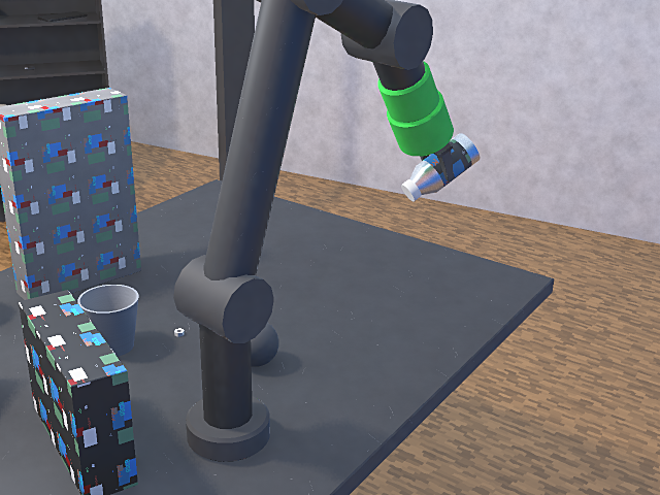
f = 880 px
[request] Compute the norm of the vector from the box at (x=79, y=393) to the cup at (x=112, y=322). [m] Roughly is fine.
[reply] ~0.3 m
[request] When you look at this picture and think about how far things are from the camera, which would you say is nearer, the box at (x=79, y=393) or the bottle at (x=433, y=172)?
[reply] the box
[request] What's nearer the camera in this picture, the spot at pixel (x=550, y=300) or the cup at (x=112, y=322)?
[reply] the cup at (x=112, y=322)
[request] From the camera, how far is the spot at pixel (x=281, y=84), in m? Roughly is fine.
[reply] ~0.9 m
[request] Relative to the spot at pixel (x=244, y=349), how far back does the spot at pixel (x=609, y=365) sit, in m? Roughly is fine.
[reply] ~1.4 m
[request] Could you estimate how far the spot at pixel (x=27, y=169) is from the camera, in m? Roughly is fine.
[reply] ~1.3 m
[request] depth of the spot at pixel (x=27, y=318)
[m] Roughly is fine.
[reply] ~1.1 m
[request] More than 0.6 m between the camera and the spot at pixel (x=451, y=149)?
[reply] yes
